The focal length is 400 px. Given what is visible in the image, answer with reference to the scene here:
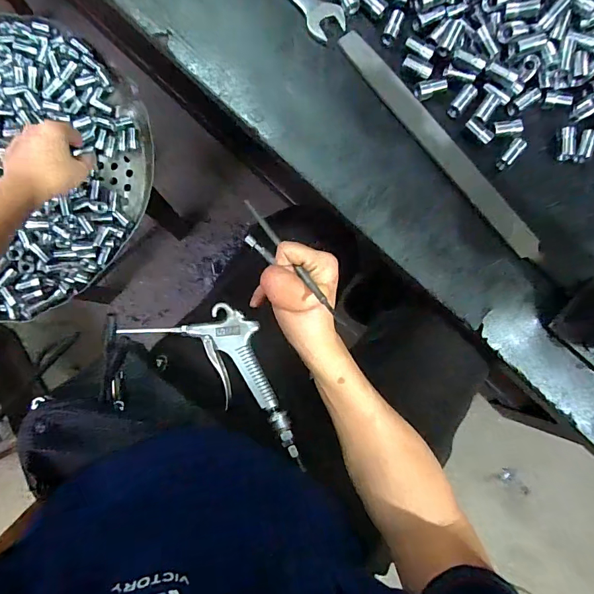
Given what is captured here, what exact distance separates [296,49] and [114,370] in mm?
329

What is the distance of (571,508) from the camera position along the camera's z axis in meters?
0.911

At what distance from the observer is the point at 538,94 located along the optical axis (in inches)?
13.94

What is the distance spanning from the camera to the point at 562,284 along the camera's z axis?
1.169ft

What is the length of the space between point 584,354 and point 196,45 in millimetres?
438

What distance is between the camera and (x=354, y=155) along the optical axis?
0.356 meters

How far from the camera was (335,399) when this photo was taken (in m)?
0.365

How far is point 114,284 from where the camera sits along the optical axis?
0.870 metres

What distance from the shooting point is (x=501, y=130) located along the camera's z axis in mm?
350

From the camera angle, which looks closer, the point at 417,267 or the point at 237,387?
the point at 417,267

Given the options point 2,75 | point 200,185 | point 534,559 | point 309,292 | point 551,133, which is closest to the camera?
point 309,292

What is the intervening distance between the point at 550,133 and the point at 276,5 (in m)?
0.272

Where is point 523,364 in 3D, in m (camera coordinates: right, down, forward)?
(0.202, 0.060, 0.357)

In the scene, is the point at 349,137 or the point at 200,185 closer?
the point at 349,137

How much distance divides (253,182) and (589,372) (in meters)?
0.713

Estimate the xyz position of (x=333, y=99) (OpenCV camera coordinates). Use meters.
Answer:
(0.032, -0.175, 0.355)

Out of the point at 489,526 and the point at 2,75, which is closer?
the point at 2,75

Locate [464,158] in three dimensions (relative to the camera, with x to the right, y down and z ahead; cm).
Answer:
(14.8, -12.2, 35.3)

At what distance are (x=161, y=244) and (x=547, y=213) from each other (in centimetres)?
76.3

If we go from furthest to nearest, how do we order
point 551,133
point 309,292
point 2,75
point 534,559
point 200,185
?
point 534,559 > point 200,185 > point 2,75 > point 551,133 > point 309,292

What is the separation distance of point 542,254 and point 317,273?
20.1 cm

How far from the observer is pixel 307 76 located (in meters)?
0.353

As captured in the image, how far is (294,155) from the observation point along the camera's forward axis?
0.353m
